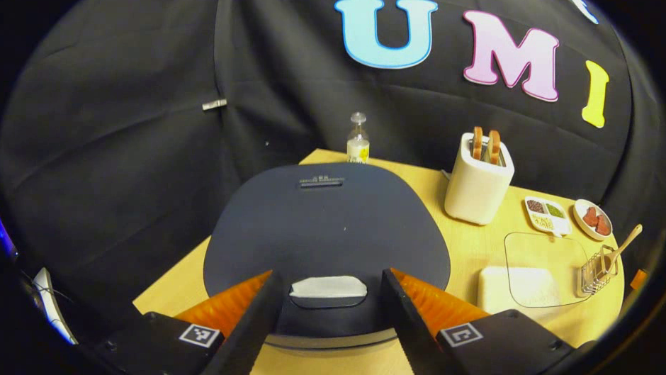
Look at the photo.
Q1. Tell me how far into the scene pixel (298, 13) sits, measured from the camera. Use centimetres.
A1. 56.5 cm.

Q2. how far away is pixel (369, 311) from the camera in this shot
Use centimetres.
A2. Around 12.5 cm.

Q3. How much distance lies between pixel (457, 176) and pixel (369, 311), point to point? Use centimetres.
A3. I get 41.6 cm.

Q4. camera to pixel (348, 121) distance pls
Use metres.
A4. About 0.740 m from the camera.

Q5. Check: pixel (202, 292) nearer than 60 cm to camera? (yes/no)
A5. Yes.

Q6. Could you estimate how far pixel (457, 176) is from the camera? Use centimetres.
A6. That's 43.9 cm.

